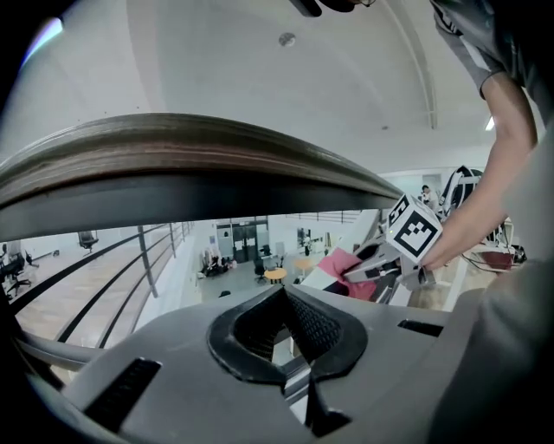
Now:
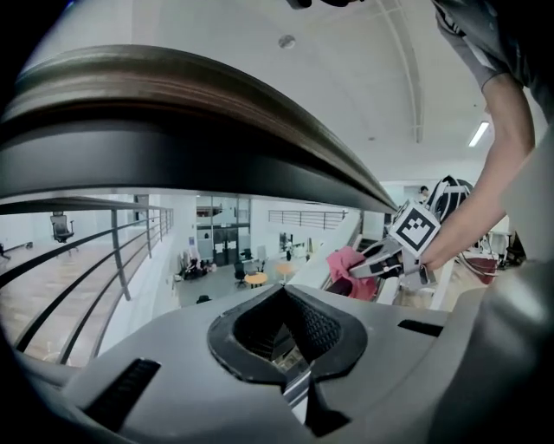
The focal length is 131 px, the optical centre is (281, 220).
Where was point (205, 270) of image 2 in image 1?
[226, 266]
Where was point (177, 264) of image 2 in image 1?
[200, 262]
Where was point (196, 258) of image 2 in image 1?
[217, 256]
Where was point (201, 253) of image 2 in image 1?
[221, 251]
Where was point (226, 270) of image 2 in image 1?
[246, 266]
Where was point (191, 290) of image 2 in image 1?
[214, 286]
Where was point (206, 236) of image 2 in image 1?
[226, 234]
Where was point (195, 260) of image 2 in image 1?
[216, 258]
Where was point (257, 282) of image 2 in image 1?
[276, 277]
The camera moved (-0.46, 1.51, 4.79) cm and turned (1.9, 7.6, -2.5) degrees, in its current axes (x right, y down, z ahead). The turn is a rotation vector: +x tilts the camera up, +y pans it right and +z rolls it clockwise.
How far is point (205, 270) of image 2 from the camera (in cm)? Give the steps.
Same point in image 1: (226, 266)
Lens distortion: too large to triangulate
Depth by eye ≈ 678.4 cm
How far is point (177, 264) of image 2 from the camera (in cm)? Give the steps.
Same point in image 1: (200, 262)
Lens distortion: too large to triangulate
Depth by eye ≈ 582.5 cm
